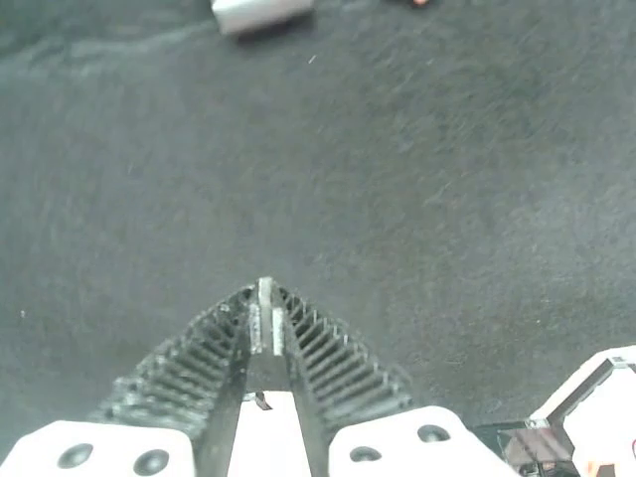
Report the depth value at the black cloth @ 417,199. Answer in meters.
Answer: about 0.202 m
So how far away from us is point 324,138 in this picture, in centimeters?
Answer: about 19.0 cm
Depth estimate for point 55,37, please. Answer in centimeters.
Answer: about 17.4 cm
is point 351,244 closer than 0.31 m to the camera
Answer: yes
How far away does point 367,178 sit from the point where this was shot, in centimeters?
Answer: about 19.7 cm
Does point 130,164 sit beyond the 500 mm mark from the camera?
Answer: no
